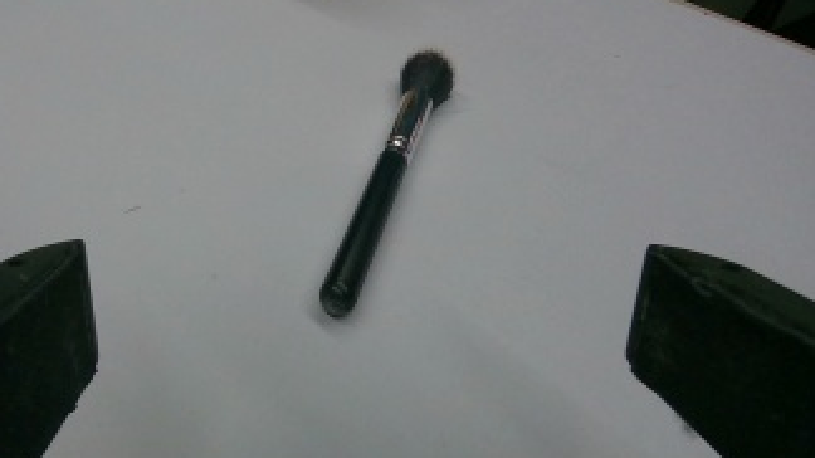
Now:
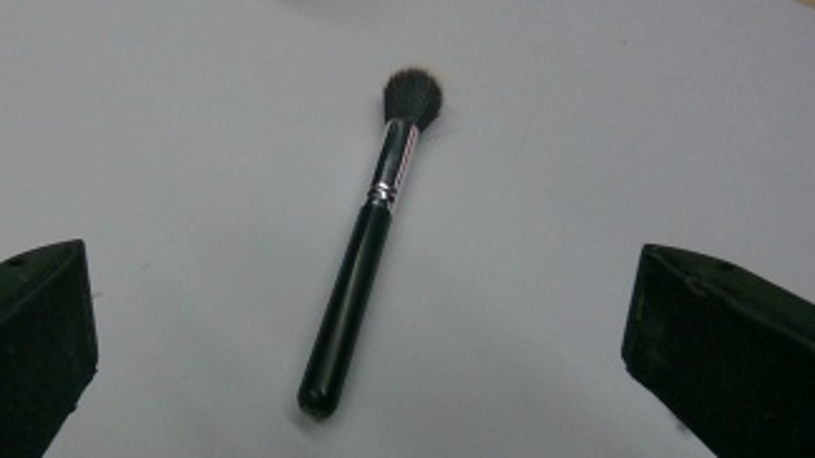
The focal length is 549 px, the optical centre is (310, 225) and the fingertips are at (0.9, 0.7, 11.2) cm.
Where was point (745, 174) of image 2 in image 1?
[737, 175]
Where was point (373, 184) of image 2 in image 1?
[391, 137]
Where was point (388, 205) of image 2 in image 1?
[404, 153]
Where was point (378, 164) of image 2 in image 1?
[395, 126]
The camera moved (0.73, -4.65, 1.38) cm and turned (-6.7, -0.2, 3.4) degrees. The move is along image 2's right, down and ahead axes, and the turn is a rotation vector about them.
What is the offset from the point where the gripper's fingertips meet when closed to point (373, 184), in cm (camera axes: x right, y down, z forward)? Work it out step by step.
In image 1: (391, 137)
Lens distortion: small
Without the rotation = (391, 137) rotated by (6.7, 0.2, -3.4) degrees = (388, 65)
Disparity in y = 65 - 184 = -119 px
Pixels from centre = 65 - 225 = -160 px
Depth = (focal length · move down - pixels from centre · move ahead) / disparity = (549 · (-4.65) - (-160) · 1.38) / (-119) = (-2552.85 - (-220.8)) / (-119) = -2332.05 / (-119) = 19.6 cm
Right of the camera = (x - centre x) · depth / focal length = (373 - 310) · 19.6 / 549 = 2.2 cm
Down from the camera = (y - centre y) · depth / focal length = (184 - 225) · 19.6 / 549 = -1.5 cm
Offset = (right, down, depth) - fingertips = (2.2, -1.5, 19.6) - (0.9, 0.7, 11.2) = (1.3, -2.2, 8.4) cm
Between the fingers? no
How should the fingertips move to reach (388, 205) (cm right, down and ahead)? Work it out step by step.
In image 1: (404, 153)
Lens distortion: small
Without the rotation = (404, 153) rotated by (6.7, 0.2, -3.4) degrees = (402, 81)
Disparity in y = 81 - 205 = -124 px
Pixels from centre = 81 - 225 = -144 px
Depth = (focal length · move down - pixels from centre · move ahead) / disparity = (549 · (-4.65) - (-144) · 1.38) / (-124) = (-2552.85 - (-198.72)) / (-124) = -2354.13 / (-124) = 19.0 cm
Right of the camera = (x - centre x) · depth / focal length = (388 - 310) · 19.0 / 549 = 2.7 cm
Down from the camera = (y - centre y) · depth / focal length = (205 - 225) · 19.0 / 549 = -0.7 cm
Offset = (right, down, depth) - fingertips = (2.7, -0.7, 19.0) - (0.9, 0.7, 11.2) = (1.8, -1.4, 7.8) cm
Between the fingers? no
